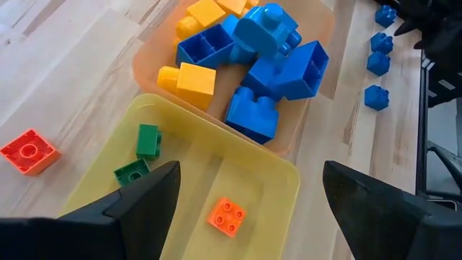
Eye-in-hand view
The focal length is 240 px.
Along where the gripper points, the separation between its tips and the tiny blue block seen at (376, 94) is 0.291 metres.
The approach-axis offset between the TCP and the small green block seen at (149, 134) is 0.129 metres.
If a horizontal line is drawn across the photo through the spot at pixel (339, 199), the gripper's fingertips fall above it.
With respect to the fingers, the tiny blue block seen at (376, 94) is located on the right.
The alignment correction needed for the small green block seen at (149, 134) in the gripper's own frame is 0.096 metres left and 0.030 metres down.
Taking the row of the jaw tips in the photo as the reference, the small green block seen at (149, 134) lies above it.
